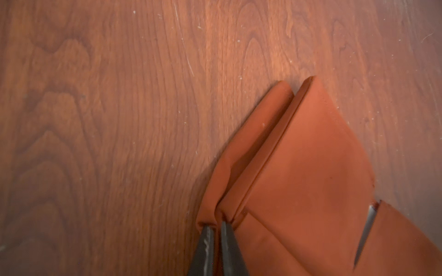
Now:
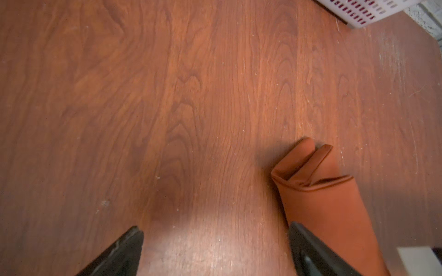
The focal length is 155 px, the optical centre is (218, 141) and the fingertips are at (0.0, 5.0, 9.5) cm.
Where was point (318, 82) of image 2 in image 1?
[303, 32]
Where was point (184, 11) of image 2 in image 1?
out of view
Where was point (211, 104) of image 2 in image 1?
[116, 86]
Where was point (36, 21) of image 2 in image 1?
out of view
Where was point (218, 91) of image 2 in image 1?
[128, 62]
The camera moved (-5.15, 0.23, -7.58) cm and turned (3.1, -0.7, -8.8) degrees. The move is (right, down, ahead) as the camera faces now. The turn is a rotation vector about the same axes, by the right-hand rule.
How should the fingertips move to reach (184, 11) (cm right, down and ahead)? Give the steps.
In image 1: out of view, so can't triangulate
Depth by eye ≈ 18.4 cm
Right of the camera ≈ -4.0 cm
Down from the camera ≈ -14.5 cm
Offset = (right, down, depth) − fingertips = (-4.0, -14.5, 18.4) − (0.0, 5.0, 9.5) = (-4.0, -19.5, 8.9) cm
Between the fingers? no
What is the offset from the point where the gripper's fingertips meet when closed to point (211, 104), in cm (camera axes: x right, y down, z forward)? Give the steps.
In image 1: (116, 86)
Lens distortion: small
Without the rotation = (116, 86) rotated by (-3.1, 0.7, 8.8) degrees = (129, 81)
Parallax in x = 129 − 211 = -82 px
Pixels from centre = 129 − 218 = -89 px
Depth = (focal length × move right − pixels from centre × move ahead) / parallax = (155 × (-5.15) − (-89) × (-7.58)) / (-82) = (-798.25 − 674.62) / (-82) = -1472.87 / (-82) = 18.0 cm
Right of the camera ≈ -0.7 cm
Down from the camera ≈ -4.0 cm
Offset = (right, down, depth) − fingertips = (-0.7, -4.0, 18.0) − (0.0, 5.0, 9.5) = (-0.7, -9.0, 8.5) cm
Between the fingers? no
